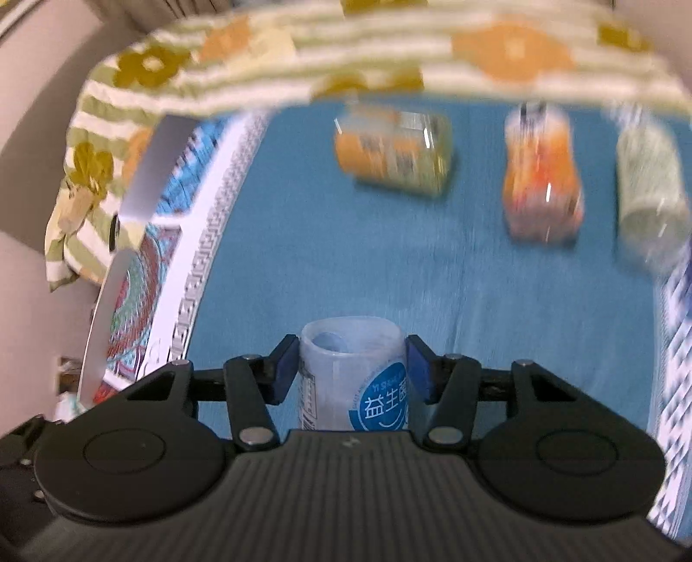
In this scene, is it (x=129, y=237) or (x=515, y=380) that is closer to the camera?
(x=515, y=380)

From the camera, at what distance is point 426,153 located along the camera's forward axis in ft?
0.69

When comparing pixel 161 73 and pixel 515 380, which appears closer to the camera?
pixel 515 380

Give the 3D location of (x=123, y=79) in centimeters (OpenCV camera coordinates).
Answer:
(-82.9, -68.2, 81.4)

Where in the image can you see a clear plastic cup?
(353, 380)

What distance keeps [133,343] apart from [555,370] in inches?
15.66

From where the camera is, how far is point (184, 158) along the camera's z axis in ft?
1.25

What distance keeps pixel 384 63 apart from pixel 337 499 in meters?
0.76

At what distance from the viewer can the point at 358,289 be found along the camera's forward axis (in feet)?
0.80

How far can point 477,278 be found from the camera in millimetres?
219

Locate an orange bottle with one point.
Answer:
(541, 172)

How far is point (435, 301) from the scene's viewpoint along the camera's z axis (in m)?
0.22

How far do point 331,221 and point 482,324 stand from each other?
0.484 feet

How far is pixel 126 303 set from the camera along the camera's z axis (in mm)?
309

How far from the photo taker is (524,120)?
0.637ft

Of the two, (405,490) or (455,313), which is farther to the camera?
(455,313)

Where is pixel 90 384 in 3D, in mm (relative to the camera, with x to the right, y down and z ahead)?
(-302, 139, 265)

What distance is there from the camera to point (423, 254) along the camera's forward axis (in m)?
0.24

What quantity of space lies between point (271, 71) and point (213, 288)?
70.4 centimetres

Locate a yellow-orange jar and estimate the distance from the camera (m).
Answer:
(393, 151), 0.219 m
